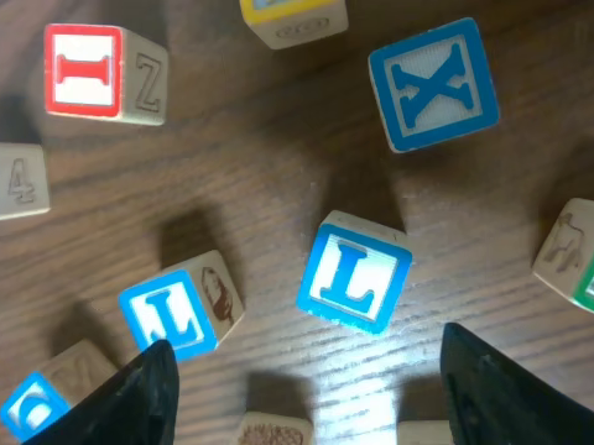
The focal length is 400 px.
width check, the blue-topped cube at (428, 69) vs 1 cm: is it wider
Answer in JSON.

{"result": true}

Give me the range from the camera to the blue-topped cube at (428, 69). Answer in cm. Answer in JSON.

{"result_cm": 11.2}

